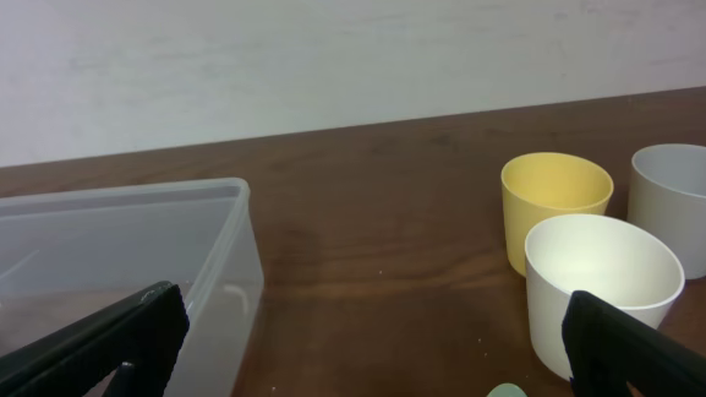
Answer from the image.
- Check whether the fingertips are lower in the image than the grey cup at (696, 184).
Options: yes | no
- yes
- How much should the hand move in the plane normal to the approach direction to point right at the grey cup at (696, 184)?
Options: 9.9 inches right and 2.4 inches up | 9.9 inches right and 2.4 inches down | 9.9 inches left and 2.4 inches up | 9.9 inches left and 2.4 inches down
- 9.9 inches right and 2.4 inches down
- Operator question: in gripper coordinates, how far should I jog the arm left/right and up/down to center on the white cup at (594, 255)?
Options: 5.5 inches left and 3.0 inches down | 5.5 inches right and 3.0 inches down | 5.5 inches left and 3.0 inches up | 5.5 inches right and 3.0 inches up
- 5.5 inches right and 3.0 inches down
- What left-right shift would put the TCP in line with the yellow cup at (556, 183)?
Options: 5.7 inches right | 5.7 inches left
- 5.7 inches right
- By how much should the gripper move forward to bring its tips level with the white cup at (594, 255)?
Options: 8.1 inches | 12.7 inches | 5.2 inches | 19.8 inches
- 5.2 inches
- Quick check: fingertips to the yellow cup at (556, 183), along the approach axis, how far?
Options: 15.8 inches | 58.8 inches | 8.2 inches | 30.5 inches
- 8.2 inches
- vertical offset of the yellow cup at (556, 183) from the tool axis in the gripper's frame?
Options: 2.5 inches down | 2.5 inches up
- 2.5 inches down
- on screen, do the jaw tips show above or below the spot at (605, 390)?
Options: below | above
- above
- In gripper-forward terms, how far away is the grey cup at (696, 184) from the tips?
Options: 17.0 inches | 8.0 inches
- 8.0 inches
